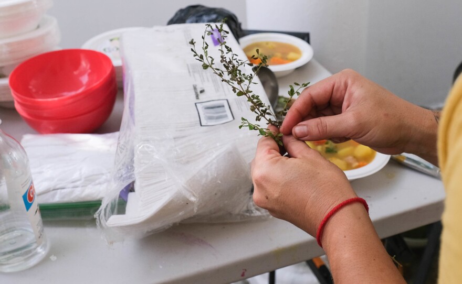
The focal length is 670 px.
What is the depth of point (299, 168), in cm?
86.6
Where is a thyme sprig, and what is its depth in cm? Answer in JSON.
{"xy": [242, 79], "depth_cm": 96.4}
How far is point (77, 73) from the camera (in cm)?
121.1
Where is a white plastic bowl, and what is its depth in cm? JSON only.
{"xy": [281, 39], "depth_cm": 141.2}
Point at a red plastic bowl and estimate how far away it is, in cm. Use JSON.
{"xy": [60, 77], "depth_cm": 120.6}
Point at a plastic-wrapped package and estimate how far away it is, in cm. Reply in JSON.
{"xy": [178, 138], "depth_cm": 98.1}
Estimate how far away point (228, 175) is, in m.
0.94
